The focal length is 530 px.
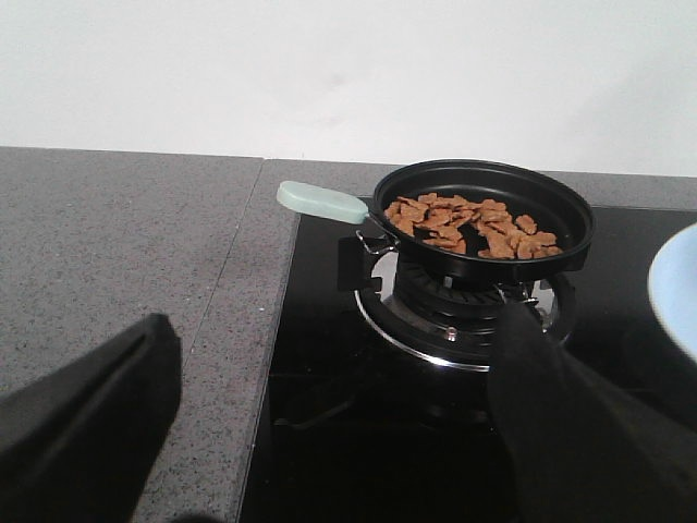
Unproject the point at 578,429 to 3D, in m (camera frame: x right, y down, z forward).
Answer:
(0.036, 0.030, 0.083)

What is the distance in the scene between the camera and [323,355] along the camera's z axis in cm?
39.1

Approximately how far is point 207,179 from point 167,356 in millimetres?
555

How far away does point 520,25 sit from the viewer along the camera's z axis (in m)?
0.594

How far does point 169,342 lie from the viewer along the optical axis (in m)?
0.100

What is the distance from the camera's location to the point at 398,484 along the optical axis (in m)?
0.307

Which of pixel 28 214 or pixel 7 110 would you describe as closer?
pixel 28 214

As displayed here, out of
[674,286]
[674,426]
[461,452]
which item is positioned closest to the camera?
[674,426]

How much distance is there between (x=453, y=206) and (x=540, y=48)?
0.942ft

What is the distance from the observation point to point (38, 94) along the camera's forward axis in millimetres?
650

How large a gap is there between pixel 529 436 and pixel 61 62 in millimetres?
690

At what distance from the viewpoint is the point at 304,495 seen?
0.983ft

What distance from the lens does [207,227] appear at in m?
0.542

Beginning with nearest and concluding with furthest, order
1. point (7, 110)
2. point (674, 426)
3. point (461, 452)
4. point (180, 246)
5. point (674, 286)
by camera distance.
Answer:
point (674, 426), point (461, 452), point (674, 286), point (180, 246), point (7, 110)

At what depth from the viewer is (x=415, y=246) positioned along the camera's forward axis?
0.364 metres

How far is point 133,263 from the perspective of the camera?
48.5 centimetres

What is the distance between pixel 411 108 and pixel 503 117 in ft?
0.373

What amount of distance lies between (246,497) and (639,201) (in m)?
0.549

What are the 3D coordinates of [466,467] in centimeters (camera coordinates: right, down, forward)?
(6.9, 13.6, 31.7)

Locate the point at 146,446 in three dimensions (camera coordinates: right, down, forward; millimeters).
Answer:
(-35, 36, 92)

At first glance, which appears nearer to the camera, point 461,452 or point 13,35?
point 461,452

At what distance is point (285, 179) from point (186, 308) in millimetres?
248

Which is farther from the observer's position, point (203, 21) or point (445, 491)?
point (203, 21)
